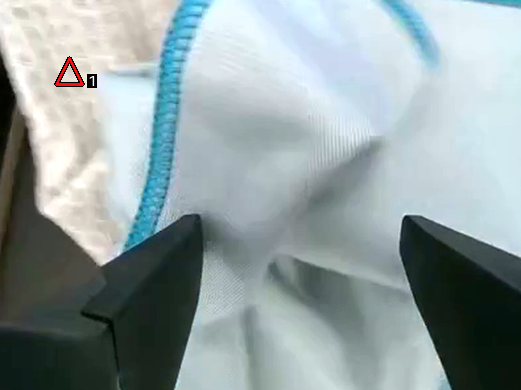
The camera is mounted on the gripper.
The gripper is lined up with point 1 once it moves 8 cm left and 4 cm up.
